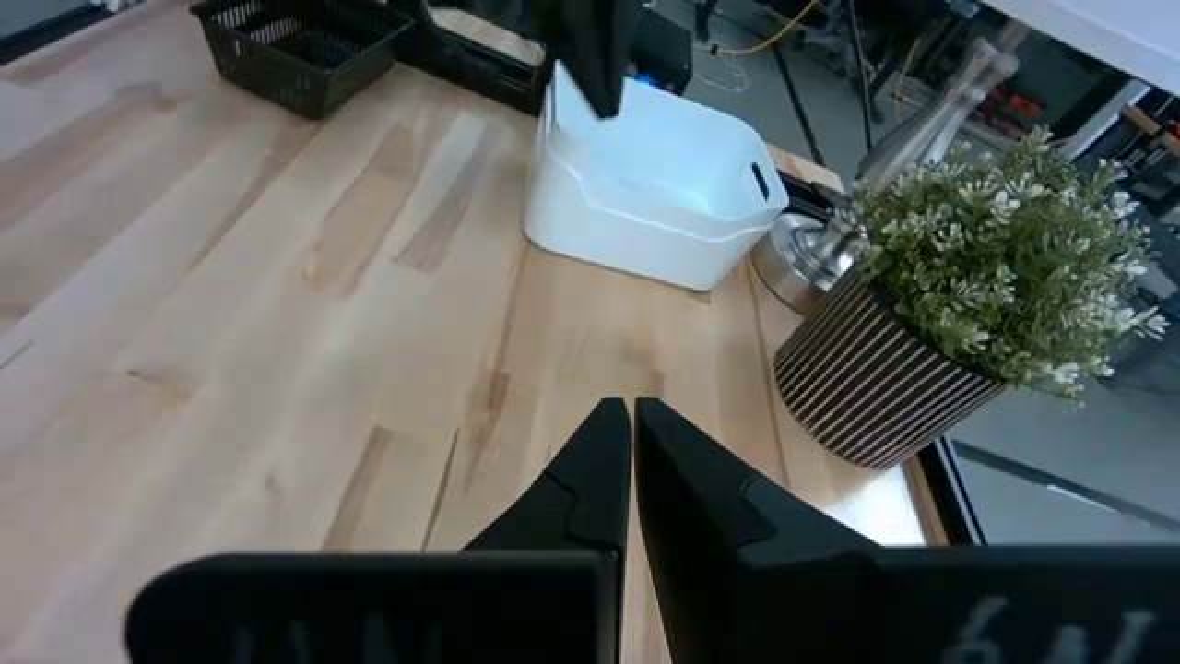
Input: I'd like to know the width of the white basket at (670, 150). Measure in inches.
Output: Approximately 7 inches.
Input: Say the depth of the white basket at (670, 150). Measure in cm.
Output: Approximately 56 centimeters.
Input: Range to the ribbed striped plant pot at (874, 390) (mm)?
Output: Approximately 405 millimeters.
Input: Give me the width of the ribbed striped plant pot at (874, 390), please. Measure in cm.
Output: Approximately 12 centimeters.
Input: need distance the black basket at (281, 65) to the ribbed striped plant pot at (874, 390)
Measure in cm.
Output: Approximately 49 centimeters.
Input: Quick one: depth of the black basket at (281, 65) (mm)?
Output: Approximately 448 millimeters.
